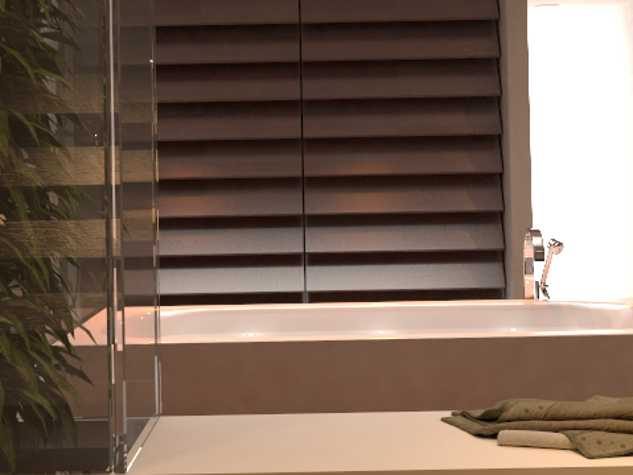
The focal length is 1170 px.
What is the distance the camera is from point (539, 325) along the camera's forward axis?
4.15m

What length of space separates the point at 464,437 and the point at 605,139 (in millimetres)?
4677

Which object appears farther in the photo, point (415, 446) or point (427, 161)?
point (427, 161)

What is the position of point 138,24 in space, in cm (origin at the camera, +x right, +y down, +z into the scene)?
(-25, -30, 163)

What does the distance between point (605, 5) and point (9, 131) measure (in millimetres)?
5075

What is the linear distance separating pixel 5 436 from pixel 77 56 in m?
0.49

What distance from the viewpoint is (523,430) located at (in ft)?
5.33

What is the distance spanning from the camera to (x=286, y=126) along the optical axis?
5.75 metres

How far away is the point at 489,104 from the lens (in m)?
5.80

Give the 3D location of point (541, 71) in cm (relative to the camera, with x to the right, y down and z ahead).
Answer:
(117, -87, 608)

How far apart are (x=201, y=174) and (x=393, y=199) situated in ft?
3.12

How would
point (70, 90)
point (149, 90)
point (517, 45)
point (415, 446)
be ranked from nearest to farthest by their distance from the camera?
point (70, 90) < point (415, 446) < point (149, 90) < point (517, 45)

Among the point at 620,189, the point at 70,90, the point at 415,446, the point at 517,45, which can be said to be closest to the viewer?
the point at 70,90

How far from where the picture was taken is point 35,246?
1.48 meters

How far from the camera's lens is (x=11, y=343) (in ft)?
4.90

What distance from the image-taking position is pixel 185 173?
5.74 metres

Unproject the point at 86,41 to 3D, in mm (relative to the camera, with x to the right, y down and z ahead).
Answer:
(-292, -249, 1470)

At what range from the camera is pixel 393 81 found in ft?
18.9

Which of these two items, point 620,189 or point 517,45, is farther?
point 620,189

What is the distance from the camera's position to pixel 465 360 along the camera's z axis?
3.37 m

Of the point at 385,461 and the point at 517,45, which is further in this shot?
the point at 517,45

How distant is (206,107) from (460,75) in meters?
1.27

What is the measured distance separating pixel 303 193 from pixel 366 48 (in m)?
0.80
